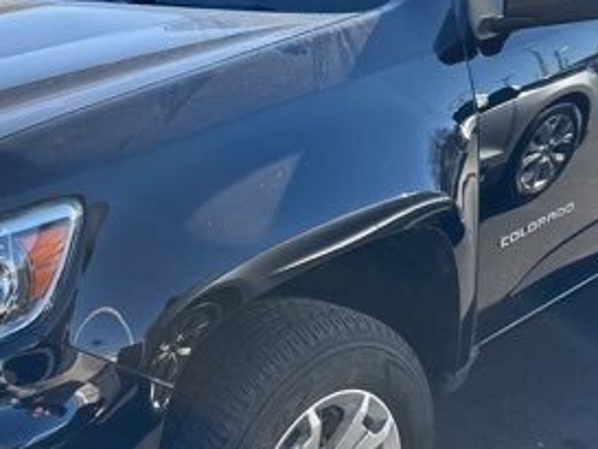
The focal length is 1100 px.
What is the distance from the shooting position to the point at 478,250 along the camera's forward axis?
273 cm

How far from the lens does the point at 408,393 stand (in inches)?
98.4

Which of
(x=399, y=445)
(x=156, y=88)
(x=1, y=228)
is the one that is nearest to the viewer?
(x=1, y=228)

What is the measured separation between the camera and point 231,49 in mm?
2345

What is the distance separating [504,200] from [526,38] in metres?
0.41

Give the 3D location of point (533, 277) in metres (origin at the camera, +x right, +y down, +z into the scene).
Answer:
(0.65, 0.15, 3.07)

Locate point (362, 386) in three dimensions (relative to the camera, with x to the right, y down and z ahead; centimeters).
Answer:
(14, 35, 236)

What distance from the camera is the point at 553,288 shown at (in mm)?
3207

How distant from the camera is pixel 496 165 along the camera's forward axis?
273cm

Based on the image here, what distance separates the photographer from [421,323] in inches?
107

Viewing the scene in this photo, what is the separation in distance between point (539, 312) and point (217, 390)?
141cm

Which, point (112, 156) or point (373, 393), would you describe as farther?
point (373, 393)

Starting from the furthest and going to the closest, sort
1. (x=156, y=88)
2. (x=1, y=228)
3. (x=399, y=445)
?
(x=399, y=445) > (x=156, y=88) > (x=1, y=228)

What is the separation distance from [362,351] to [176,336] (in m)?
0.52

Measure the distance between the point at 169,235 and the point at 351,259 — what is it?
65cm

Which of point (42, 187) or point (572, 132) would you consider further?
point (572, 132)

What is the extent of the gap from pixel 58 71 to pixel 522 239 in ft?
4.30

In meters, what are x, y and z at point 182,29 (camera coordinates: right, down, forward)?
(-0.27, -0.45, 2.58)

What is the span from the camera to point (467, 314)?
2724 mm

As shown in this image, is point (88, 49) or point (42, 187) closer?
point (42, 187)

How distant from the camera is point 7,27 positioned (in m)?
2.79

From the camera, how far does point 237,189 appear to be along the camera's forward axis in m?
2.06

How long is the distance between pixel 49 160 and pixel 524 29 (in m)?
1.40
